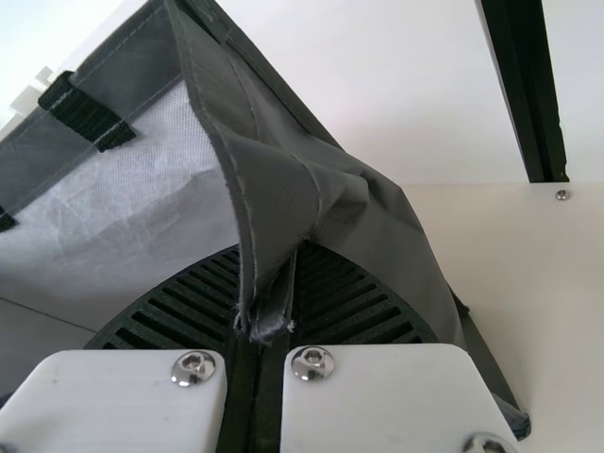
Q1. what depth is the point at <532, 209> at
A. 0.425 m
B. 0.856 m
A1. A. 0.425 m

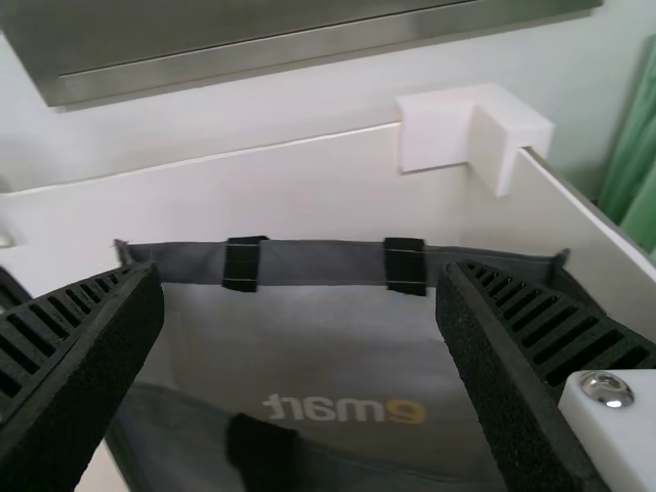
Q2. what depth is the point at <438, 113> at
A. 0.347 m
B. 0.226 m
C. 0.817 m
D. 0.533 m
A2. A. 0.347 m

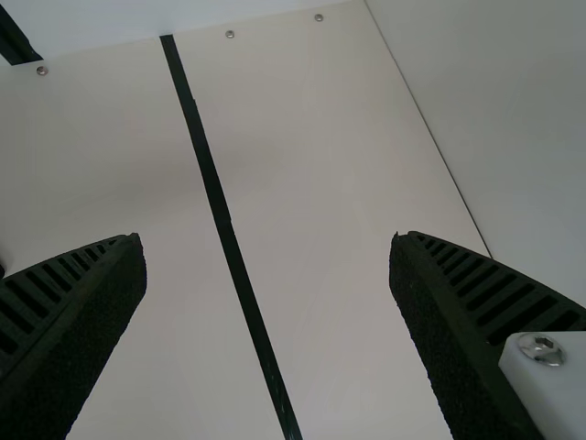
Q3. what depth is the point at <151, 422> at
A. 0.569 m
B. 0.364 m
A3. B. 0.364 m

